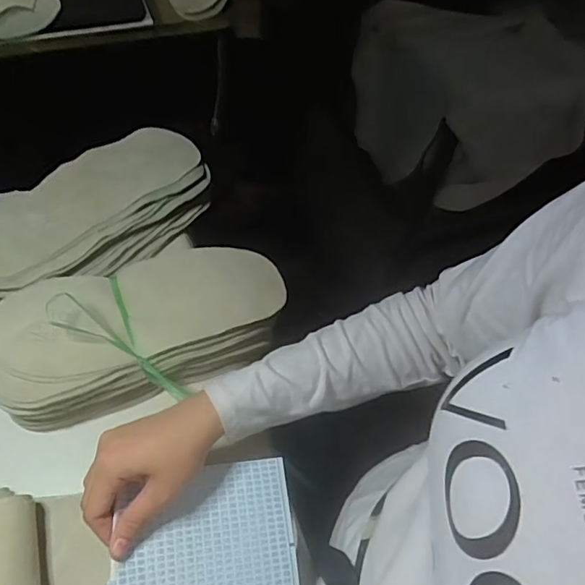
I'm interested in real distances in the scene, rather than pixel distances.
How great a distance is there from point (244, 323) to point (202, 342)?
0.043m

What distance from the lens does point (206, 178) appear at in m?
0.635

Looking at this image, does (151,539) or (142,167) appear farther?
(142,167)

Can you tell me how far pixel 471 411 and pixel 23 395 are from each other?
38.1 centimetres

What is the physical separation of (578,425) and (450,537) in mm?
70

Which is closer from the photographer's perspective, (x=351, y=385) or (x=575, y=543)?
(x=575, y=543)

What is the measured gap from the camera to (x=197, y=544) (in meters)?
0.387

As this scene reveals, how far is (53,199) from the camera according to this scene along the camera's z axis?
57.5 centimetres

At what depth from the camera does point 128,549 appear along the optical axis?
0.356 metres

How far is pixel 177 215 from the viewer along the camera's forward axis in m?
0.611

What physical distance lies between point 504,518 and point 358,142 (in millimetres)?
1311

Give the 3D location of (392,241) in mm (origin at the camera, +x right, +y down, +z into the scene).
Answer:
(283, -144, 1524)

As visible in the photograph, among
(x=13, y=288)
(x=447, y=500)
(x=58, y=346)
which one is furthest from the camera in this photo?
(x=13, y=288)

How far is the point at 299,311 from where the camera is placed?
5.546 feet

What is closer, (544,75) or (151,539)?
(151,539)

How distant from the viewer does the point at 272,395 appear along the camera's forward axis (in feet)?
1.267

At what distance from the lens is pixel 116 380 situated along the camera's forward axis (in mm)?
470

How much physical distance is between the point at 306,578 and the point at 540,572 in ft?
0.953

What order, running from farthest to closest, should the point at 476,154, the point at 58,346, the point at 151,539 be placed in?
the point at 476,154 > the point at 58,346 > the point at 151,539

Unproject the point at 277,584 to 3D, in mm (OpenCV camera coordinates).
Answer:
(-12, 223, 395)

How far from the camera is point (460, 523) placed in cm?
21.6

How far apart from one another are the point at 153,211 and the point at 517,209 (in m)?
1.120

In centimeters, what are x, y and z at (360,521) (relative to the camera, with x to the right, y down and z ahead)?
(5.0, 17.1, 39.2)
